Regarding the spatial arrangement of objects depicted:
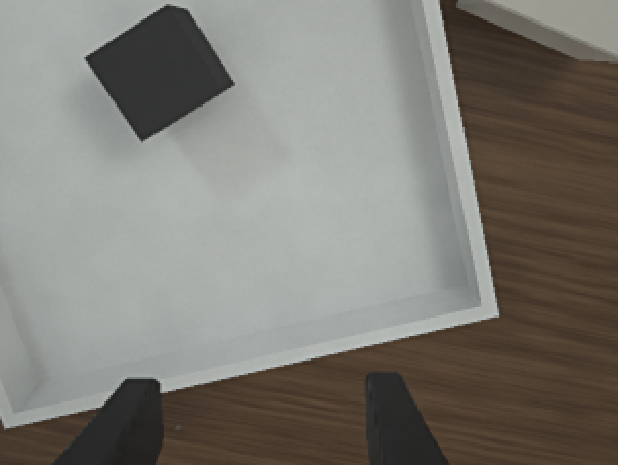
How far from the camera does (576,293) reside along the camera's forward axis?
0.794ft

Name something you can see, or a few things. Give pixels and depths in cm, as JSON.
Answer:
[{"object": "block", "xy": [160, 70], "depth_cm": 18.0}]

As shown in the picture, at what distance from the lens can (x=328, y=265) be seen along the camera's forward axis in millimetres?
235

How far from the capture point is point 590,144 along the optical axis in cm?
22.2

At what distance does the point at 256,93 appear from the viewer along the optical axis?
0.213m

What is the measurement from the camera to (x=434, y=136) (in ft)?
0.715

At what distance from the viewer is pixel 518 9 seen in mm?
171
